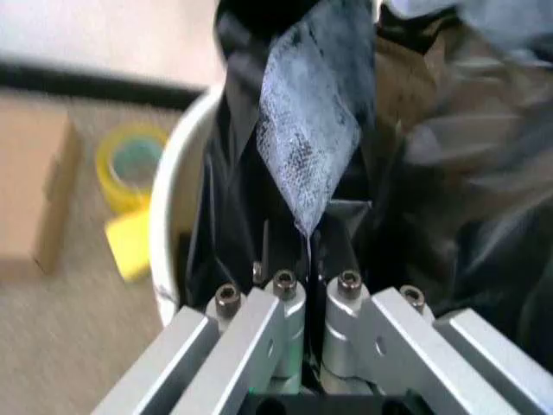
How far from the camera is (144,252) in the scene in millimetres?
408

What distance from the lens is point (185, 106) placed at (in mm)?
539

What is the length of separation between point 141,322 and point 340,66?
0.383m

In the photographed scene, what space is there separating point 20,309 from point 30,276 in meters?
0.033

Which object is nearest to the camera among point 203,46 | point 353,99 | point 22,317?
point 353,99

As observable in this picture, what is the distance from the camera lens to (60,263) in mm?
392

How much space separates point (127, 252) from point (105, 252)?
41 millimetres

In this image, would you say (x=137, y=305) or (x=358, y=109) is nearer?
(x=358, y=109)

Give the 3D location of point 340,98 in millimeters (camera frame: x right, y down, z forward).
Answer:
(27, -34, 116)

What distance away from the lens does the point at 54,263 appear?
1.223 feet

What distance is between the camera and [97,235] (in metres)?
0.423

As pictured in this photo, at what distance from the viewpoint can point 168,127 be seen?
0.533 metres

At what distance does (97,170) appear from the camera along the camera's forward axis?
445mm

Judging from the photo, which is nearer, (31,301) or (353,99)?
(353,99)

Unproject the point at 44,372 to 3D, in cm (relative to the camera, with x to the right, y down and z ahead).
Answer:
(-28.5, 15.0, 34.1)

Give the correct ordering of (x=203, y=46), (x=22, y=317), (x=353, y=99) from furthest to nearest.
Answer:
(x=203, y=46) → (x=22, y=317) → (x=353, y=99)

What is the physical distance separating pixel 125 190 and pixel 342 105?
0.404 m

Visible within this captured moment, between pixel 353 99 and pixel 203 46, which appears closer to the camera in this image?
pixel 353 99

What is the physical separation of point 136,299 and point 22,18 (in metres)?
0.344

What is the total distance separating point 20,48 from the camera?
1.394 ft

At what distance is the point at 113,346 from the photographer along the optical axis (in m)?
0.370

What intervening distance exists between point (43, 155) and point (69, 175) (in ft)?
0.118

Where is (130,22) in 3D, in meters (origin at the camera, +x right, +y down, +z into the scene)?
(-0.223, -0.214, 0.428)
